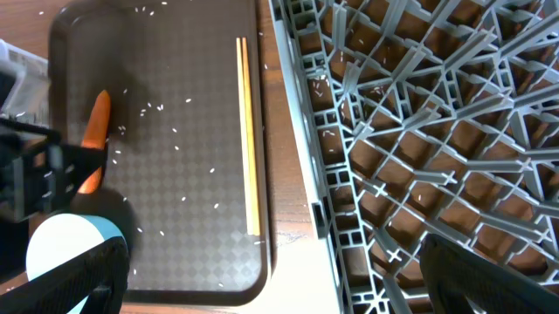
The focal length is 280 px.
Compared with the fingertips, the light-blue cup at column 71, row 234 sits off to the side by 25 centimeters to the left.
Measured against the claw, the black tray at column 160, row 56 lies left.
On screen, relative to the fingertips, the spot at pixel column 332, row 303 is lower.
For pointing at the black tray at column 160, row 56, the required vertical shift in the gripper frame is up.
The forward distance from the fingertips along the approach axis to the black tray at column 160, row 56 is 32 centimeters.
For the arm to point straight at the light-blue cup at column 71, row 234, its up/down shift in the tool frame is 15 centimeters down.
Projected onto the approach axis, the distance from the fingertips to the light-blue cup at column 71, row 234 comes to 19 centimeters.
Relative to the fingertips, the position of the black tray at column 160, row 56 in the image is higher.
